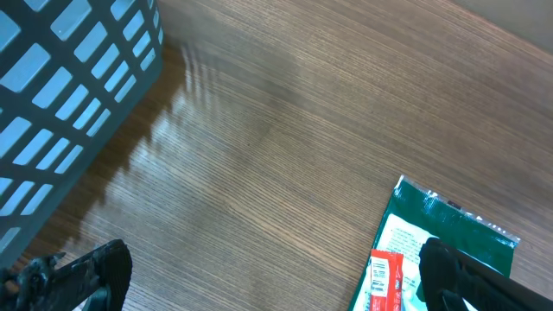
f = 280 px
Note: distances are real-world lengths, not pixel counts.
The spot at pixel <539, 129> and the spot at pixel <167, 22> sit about 46 cm from each other.
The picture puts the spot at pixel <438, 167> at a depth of 31 cm.
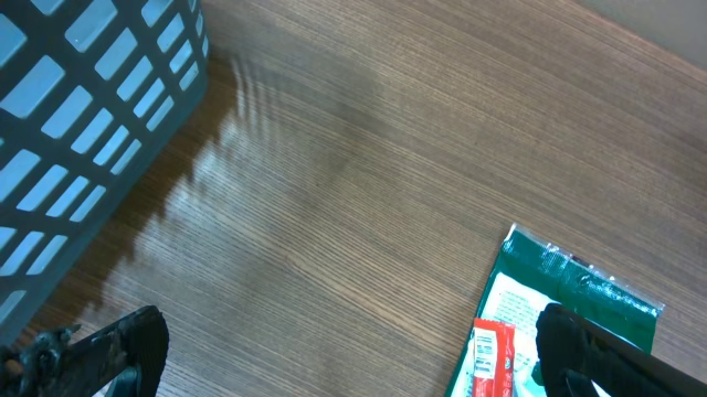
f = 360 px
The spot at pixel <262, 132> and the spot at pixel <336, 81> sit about 8 cm from each other.
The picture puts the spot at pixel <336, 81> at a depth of 33 cm.
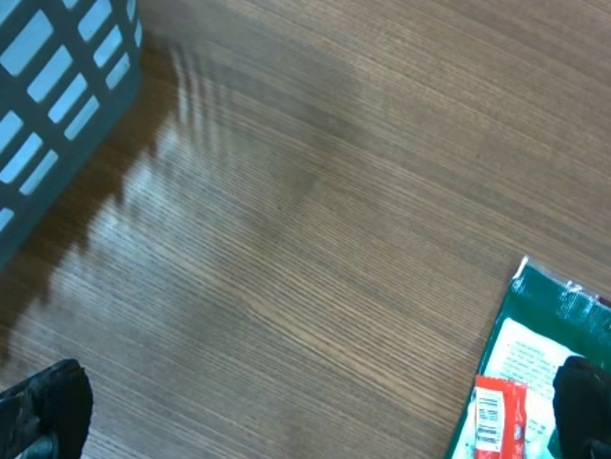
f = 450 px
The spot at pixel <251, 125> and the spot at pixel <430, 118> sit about 13 cm from each other.
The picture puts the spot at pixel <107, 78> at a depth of 25 cm.
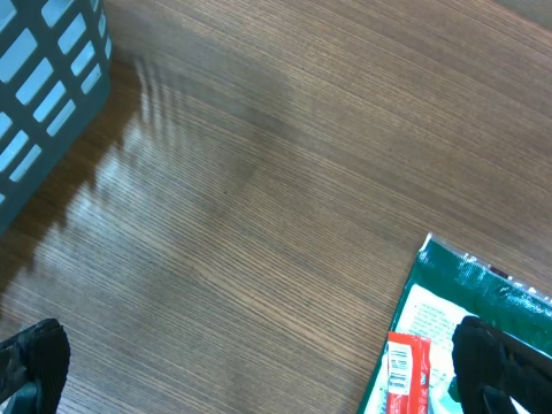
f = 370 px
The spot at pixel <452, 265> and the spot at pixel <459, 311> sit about 4 cm from each other.
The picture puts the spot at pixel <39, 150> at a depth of 24 cm.
